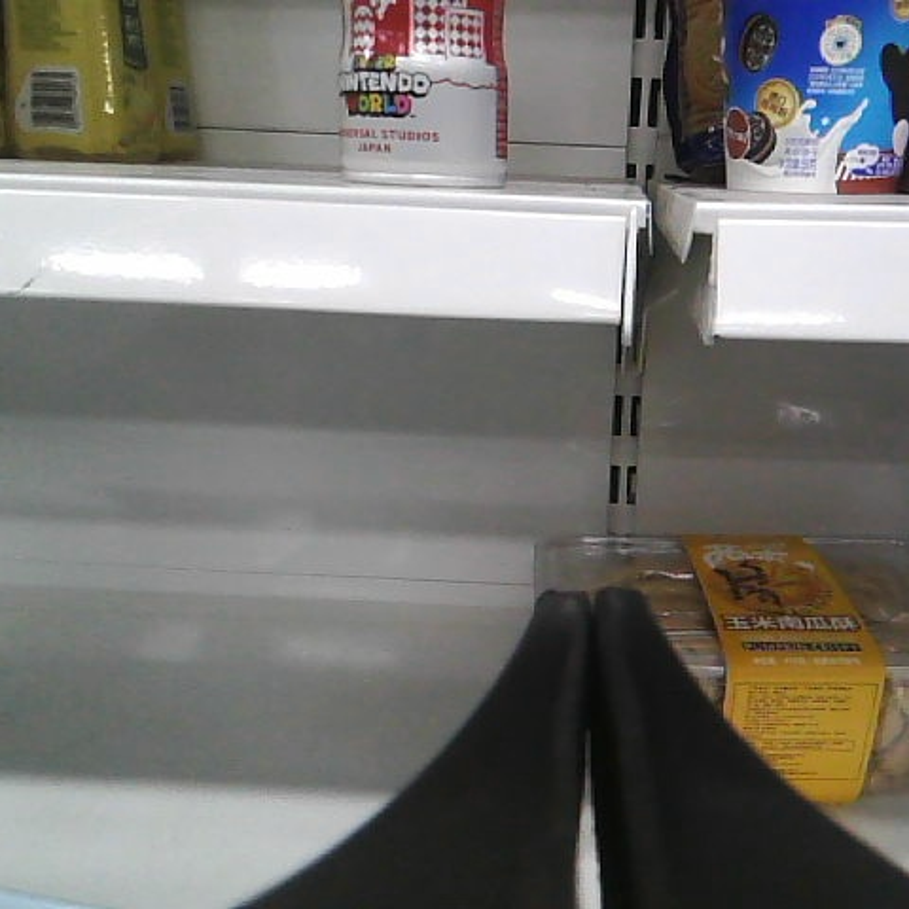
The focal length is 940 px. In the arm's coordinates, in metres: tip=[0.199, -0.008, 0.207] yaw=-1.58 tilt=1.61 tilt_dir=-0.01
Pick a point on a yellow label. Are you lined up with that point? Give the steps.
Yellow label: at (803, 658)
Spot straight below the gripper: below the picture
Offset right in the picture ≈ 0.110 m
Offset up in the picture ≈ 0.263 m
Picture right, in the arm's axes = (cos(yaw), sin(yaw)) = (cos(-1.58), sin(-1.58)) = (-0.009, -1.000)
Picture up, in the arm's axes = (-sin(yaw), cos(yaw)) = (1.000, -0.009)
Move = offset right × picture right + offset up × picture up = 0.110 × (-0.009, -1.000) + 0.263 × (1.000, -0.009) = (0.262, -0.112) m
New position = tip + move = (0.199, -0.008) + (0.262, -0.112) = (0.461, -0.120) m
Length of the move = √(0.262² + (-0.112)²) = 0.285 m
Lined up (within 0.02 m)? 0.285 ≥ 0.02, so no
